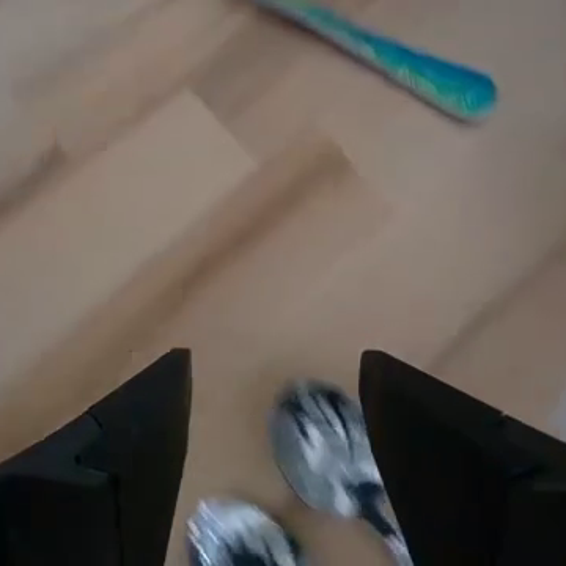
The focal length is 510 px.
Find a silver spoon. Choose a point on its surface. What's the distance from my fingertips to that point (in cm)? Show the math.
Where the fingertips would meet: pixel (283, 376), depth: about 11.0 cm
Silver spoon: pixel (238, 536), depth: about 17.1 cm
Ahead = object depth - fingertip depth = 17.1 - 11.0 = 6.1 cm
Right of the fingertips: about -0.9 cm
Down from the fingertips: about 6.5 cm
Total distance = sqrt(ahead^2 + right^2 + down^2) = sqrt(6.1^2 + (-0.9)^2 + 6.5^2) = 9.0 cm
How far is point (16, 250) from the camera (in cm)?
18.0
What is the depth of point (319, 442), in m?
0.175
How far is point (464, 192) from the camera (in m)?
0.188
